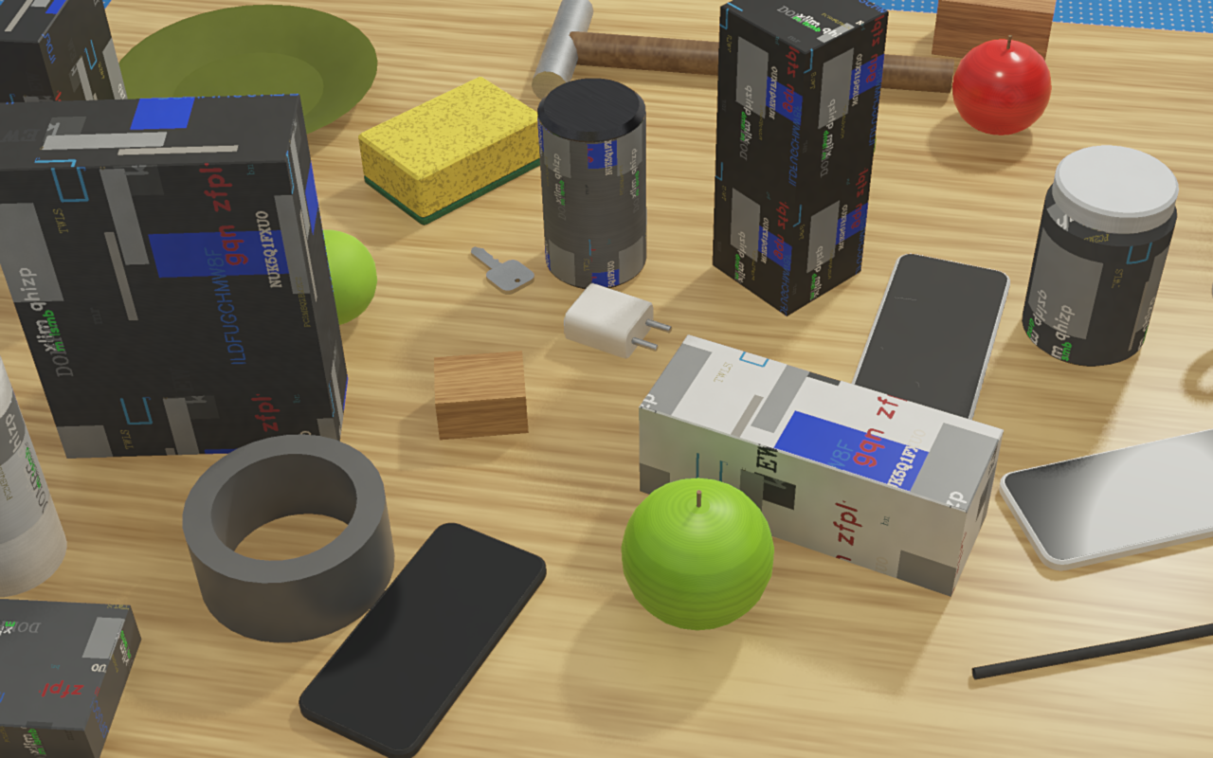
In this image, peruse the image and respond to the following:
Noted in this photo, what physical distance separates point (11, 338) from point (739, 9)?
1.625 feet

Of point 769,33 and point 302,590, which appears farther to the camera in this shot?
point 769,33

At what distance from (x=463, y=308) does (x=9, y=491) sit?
316 mm

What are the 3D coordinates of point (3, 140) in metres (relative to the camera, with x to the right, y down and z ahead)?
(-0.306, -0.121, 0.849)

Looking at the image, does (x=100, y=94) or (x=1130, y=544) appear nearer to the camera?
(x=1130, y=544)

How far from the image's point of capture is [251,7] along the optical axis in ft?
4.264

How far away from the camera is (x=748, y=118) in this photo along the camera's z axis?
0.986 metres

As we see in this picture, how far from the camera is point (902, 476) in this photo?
85.5 cm

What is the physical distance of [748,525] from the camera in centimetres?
83.5

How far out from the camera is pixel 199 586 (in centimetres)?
88.1

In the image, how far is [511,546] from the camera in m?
0.904

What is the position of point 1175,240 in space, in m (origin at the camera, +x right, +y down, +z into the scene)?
(0.374, -0.091, 1.099)

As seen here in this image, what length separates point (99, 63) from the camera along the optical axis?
103.2 cm

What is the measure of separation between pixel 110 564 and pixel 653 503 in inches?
11.94

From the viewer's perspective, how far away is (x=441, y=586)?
0.884m

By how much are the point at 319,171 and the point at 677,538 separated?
47.6 cm
